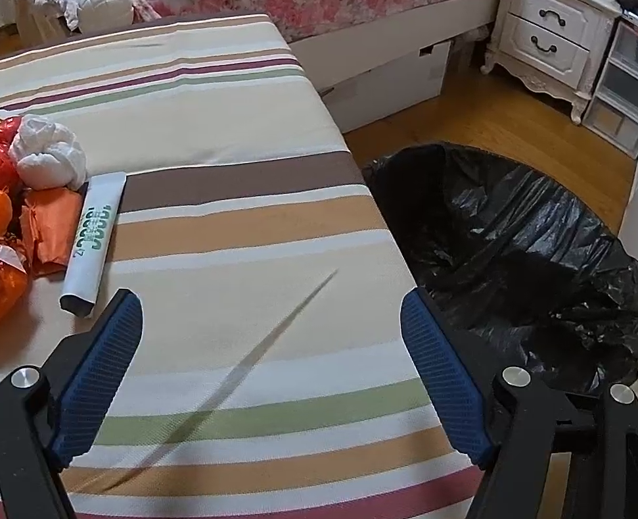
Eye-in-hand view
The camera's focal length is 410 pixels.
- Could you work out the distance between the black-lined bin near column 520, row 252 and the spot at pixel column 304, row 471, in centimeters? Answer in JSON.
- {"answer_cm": 29.6}
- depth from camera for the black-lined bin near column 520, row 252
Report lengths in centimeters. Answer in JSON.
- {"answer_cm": 34.3}
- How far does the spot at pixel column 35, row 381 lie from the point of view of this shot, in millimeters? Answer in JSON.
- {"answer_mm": 65}
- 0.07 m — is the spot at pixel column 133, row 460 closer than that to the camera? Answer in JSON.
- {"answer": false}
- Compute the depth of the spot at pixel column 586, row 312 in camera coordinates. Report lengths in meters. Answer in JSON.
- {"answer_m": 0.285}
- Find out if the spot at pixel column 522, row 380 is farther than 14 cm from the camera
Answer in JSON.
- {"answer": false}
